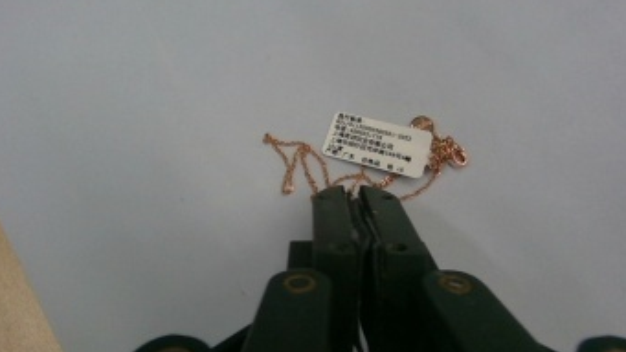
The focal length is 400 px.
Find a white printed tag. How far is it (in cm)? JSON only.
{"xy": [377, 145], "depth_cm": 12.0}
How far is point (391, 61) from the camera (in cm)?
12.9
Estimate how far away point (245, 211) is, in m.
0.117
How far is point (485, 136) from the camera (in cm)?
12.2
